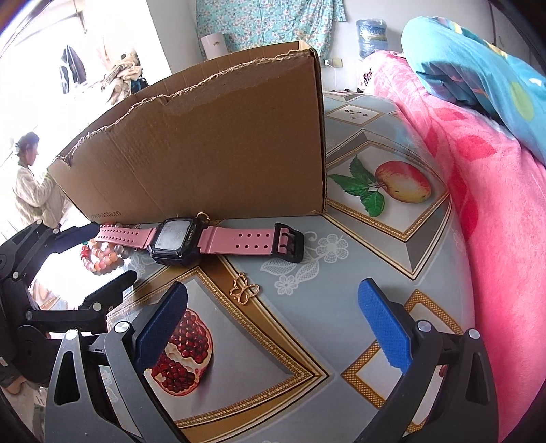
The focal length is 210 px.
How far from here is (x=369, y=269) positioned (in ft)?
0.39

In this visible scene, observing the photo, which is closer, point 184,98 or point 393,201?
point 184,98

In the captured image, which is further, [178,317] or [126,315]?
[126,315]

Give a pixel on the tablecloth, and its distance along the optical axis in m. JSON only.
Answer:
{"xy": [306, 357], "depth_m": 0.095}

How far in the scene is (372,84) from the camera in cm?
42.1

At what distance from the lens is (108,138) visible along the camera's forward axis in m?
0.10

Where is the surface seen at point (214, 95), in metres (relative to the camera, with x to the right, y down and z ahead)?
(-0.028, -0.066, 0.088)

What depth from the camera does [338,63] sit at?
4.625 feet

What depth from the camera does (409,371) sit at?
4.4cm

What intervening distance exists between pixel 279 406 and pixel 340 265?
0.301 ft

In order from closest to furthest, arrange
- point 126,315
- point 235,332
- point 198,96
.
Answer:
1. point 198,96
2. point 235,332
3. point 126,315

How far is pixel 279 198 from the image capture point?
14.6cm

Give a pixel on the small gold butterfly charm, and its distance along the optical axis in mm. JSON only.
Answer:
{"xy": [245, 290], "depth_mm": 129}

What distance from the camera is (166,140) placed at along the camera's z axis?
0.363 feet

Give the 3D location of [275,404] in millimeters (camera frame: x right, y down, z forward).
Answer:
(2, 93, 81)

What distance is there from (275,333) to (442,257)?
0.394 ft

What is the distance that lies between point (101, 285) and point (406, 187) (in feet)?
1.00

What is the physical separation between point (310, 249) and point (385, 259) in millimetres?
50

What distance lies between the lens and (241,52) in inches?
8.71
